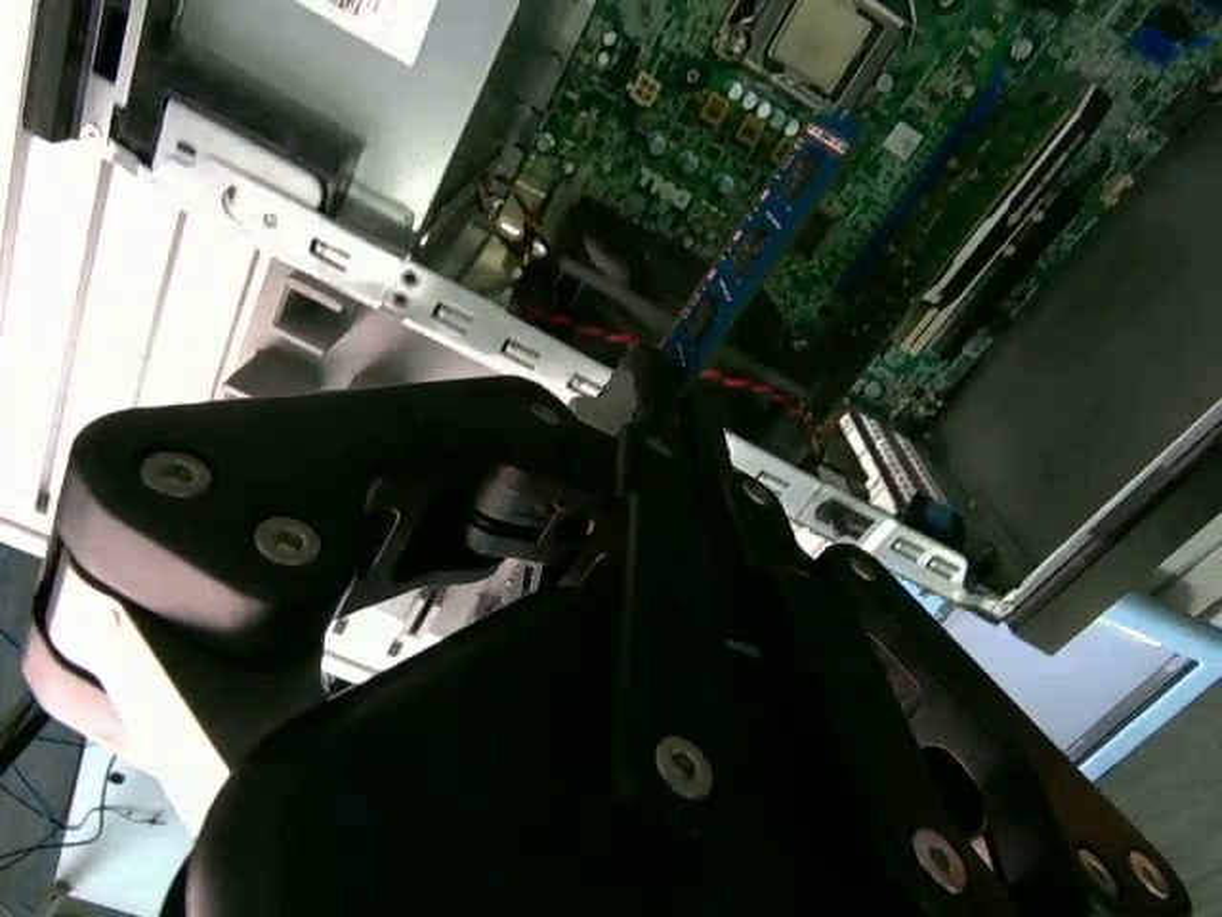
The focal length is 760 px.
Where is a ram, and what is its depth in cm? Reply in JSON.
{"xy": [768, 234], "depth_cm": 14.8}
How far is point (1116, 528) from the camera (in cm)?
24.7
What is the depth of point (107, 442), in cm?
7.4
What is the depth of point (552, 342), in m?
0.221
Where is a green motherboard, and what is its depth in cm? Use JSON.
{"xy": [671, 113], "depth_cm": 33.2}
